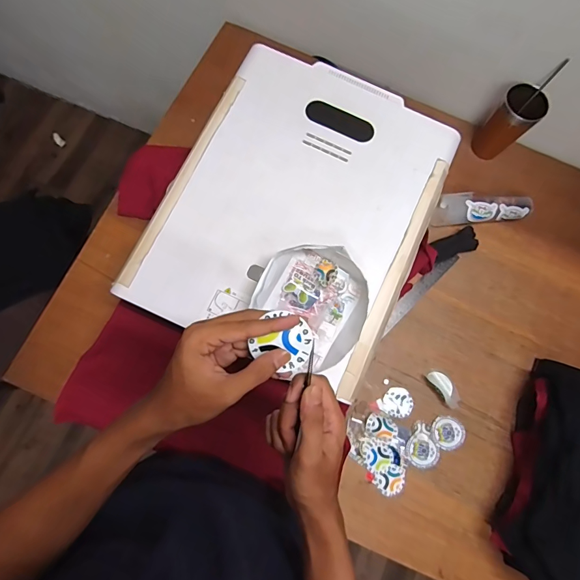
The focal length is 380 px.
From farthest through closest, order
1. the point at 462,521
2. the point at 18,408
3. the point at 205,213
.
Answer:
the point at 18,408 → the point at 462,521 → the point at 205,213

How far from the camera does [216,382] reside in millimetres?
335

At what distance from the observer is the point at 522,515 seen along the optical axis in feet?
2.060

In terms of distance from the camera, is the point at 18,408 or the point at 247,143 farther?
the point at 18,408

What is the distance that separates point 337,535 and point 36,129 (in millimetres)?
1942

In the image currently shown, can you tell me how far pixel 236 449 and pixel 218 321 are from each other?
431mm

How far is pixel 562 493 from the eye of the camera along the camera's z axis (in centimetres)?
59.5

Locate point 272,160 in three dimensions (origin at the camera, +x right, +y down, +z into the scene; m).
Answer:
(-0.029, -0.215, 0.640)

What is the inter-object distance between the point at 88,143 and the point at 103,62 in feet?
1.080

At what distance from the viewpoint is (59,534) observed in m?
0.337

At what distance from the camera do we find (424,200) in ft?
2.086

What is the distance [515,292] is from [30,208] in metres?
1.192

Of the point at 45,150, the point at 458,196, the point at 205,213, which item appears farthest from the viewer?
the point at 45,150

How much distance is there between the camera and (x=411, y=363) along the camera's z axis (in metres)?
0.748

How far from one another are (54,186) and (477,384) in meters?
1.752

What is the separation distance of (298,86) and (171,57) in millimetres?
1278

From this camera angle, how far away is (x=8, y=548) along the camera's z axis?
31.8cm

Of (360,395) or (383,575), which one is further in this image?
(383,575)

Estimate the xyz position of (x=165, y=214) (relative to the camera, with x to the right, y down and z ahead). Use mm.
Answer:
(-196, -120, 607)

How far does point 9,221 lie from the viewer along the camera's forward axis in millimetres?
982

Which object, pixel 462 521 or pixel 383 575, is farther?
pixel 383 575

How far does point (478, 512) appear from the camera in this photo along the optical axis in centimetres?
69.7

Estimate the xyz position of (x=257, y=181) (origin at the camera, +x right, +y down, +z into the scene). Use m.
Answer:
(-0.053, -0.179, 0.635)
